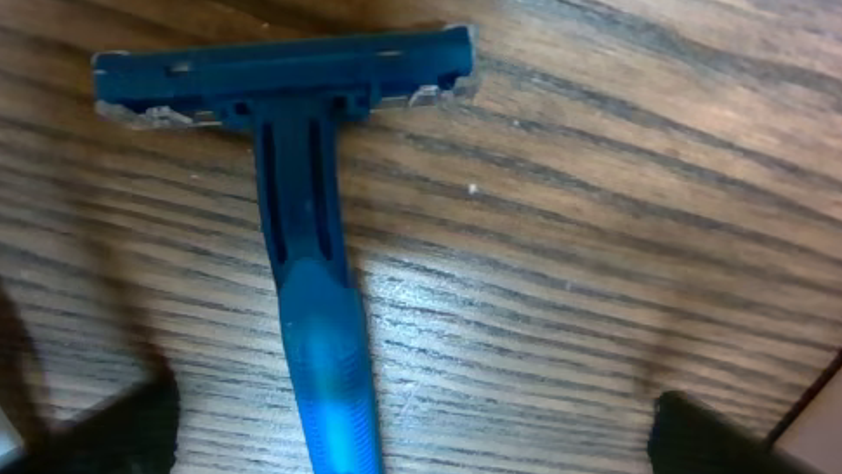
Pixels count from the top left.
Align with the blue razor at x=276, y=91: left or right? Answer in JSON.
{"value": "left"}

